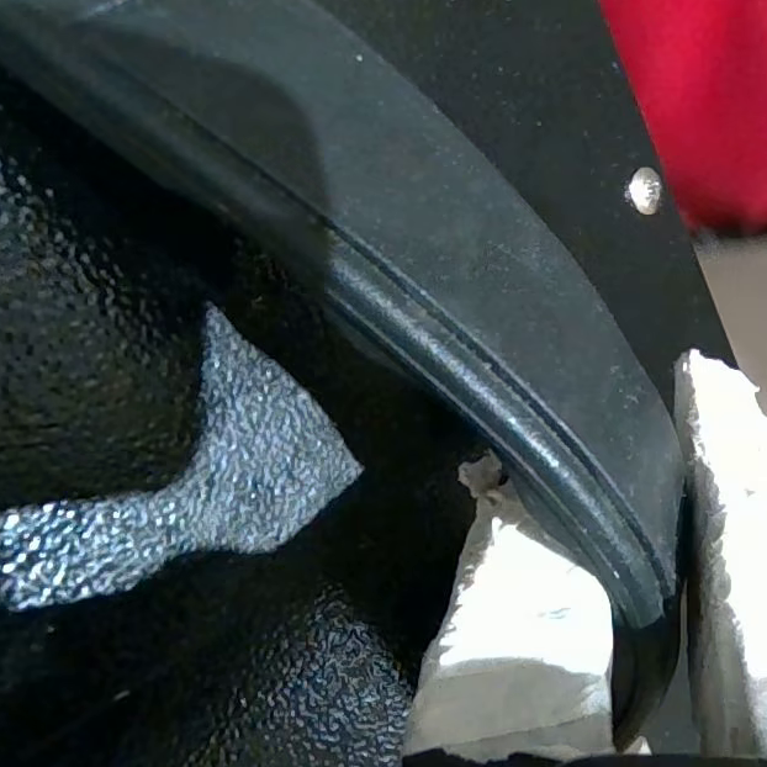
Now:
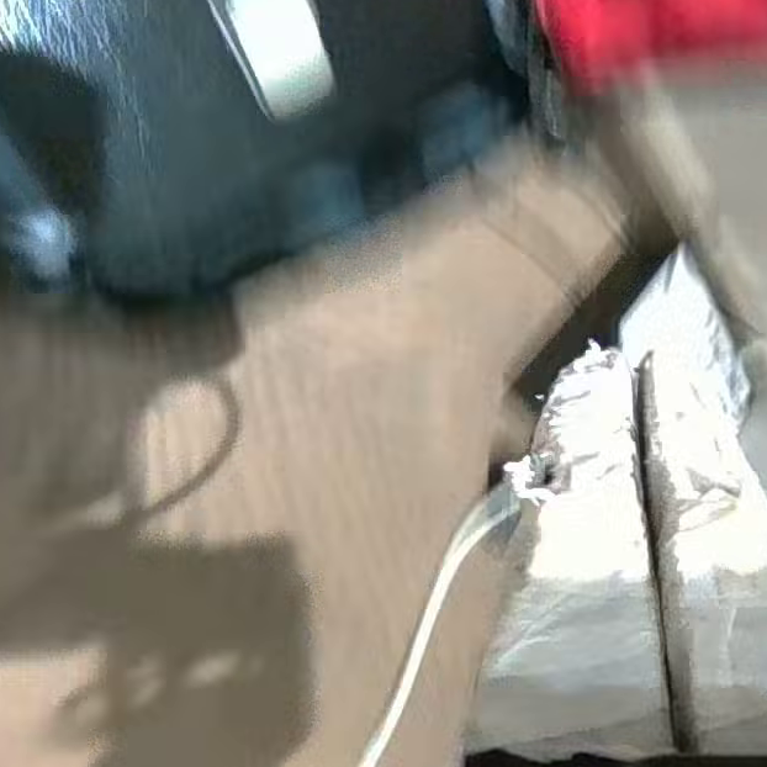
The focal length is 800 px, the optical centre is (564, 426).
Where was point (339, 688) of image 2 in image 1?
out of view
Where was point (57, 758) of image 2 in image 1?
out of view
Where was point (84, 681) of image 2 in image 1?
out of view
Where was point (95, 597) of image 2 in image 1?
out of view
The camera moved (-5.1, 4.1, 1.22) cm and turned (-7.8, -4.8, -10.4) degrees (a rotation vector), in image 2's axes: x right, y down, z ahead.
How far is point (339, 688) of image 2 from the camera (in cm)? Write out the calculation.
Match in image 1: out of view, so can't triangulate
Depth ≈ 55.6 cm
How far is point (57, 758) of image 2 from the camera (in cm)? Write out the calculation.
Match in image 1: out of view, so can't triangulate
Depth ≈ 44.4 cm
